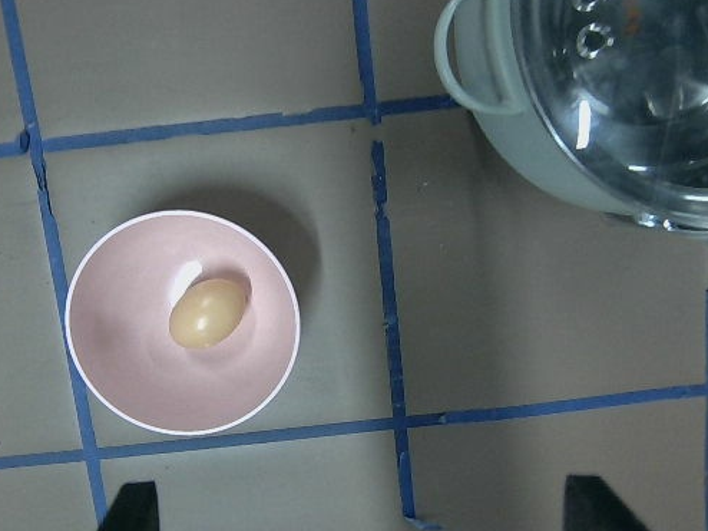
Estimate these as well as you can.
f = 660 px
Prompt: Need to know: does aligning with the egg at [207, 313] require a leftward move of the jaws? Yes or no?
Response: Yes

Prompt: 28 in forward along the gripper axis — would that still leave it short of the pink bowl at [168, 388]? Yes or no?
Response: No

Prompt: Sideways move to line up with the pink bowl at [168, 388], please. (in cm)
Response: Estimate: 11.2 cm to the left.

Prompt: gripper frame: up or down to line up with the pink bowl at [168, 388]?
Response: Move down.

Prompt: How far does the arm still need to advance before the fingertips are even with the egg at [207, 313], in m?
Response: 0.290 m along the approach axis.

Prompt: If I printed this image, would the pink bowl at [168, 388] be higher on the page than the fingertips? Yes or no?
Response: Yes.

